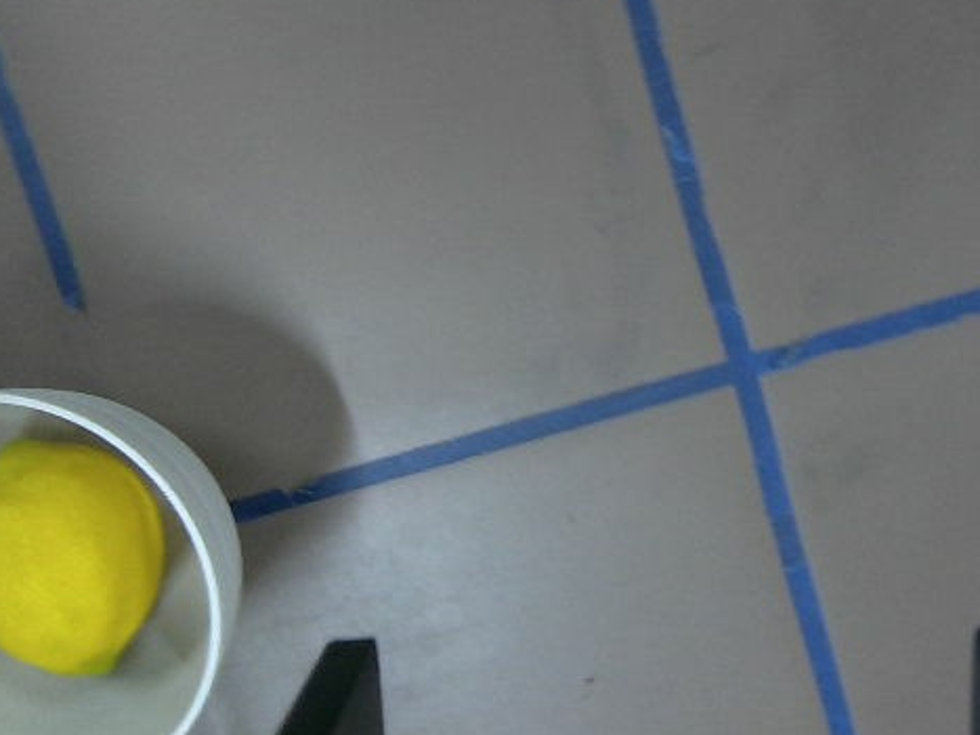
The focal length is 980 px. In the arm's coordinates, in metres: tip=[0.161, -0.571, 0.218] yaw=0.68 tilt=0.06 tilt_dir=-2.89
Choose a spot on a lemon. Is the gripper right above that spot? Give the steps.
Lemon: pixel (59, 534)
Spot straight below the gripper: (661, 402)
Error right in the image: about -0.211 m
Error up in the image: about -0.032 m
Image right, in the arm's axes = (cos(yaw), sin(yaw)) = (cos(0.68), sin(0.68)) = (0.778, 0.629)
Image up, in the arm's axes = (-sin(yaw), cos(yaw)) = (-0.629, 0.778)
Move = error right * image right + error up * image up = -0.211 * (0.778, 0.629) + (-0.032) * (-0.629, 0.778) = (-0.144, -0.158) m
New position = tip + move = (0.161, -0.571) + (-0.144, -0.158) = (0.017, -0.729) m
Length of the move = sqrt((-0.144)^2 + (-0.158)^2) = 0.214 m
Lined up (within 0.02 m)? 0.214 >= 0.02, so no
